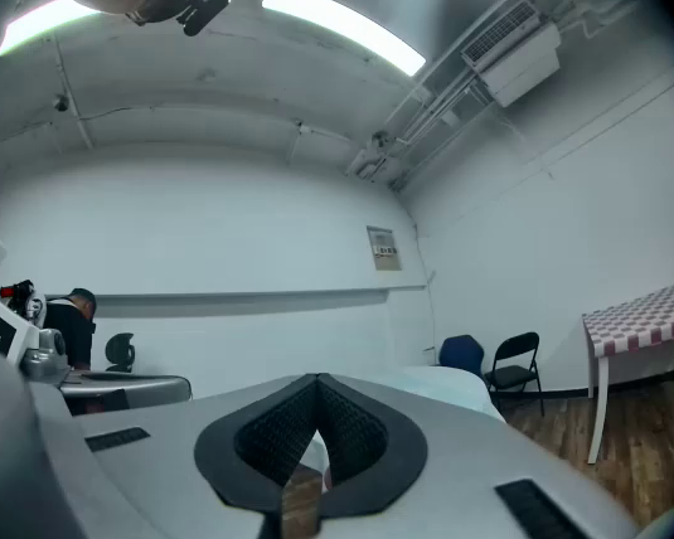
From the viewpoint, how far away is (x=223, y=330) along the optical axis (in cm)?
124.3

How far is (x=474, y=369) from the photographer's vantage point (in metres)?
1.473

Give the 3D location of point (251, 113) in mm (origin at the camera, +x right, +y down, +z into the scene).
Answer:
(-720, -1372, 1314)

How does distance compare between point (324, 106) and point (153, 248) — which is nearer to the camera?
point (153, 248)

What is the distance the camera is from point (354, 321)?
1.827 m

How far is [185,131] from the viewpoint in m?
1.228

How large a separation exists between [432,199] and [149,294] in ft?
10.044

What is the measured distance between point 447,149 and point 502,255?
1.468 m

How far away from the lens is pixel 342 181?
2.189 metres

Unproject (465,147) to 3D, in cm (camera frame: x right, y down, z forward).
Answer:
(154.8, -146.1, 186.1)

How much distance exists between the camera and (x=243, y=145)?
63.22 inches

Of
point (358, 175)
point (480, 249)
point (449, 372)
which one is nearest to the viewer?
point (449, 372)

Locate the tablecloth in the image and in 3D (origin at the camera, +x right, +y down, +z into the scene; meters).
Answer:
[454, 389], at (0.543, 0.539, 0.708)

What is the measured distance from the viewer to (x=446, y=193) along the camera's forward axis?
2.143 m

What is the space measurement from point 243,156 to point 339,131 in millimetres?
1082

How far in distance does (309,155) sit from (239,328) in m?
1.941

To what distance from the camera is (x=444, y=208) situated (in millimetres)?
2191

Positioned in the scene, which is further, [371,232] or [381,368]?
[371,232]
